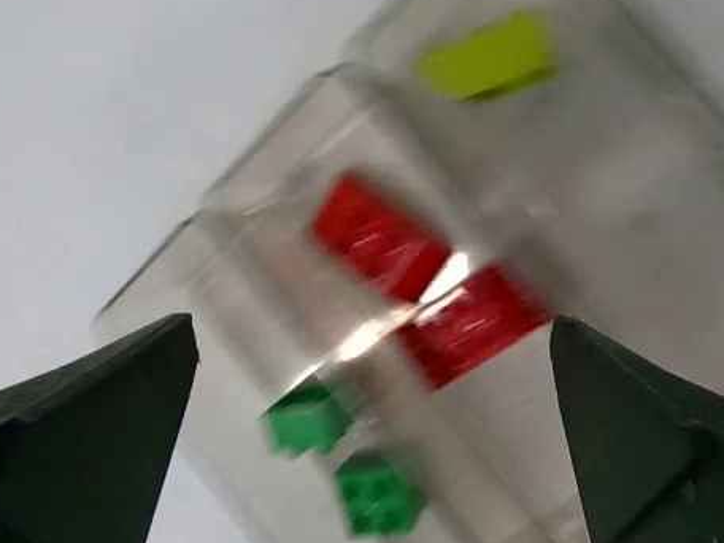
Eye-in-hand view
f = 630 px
Q: If the red lego at <358, 224> is going to bump into the green lego at <502, 57> by moving sideways, it has to move which way in the picture, left or right?
A: right
Q: If the photo is revealed on screen with an upward wipe, which of the green lego at <502, 57> or the red lego at <358, 224> shows up first?
A: the red lego
Q: If the arm is centered on the red lego at <358, 224> and needs to be centered on the green lego at <502, 57>, does it move left or right in the camera view?
A: right
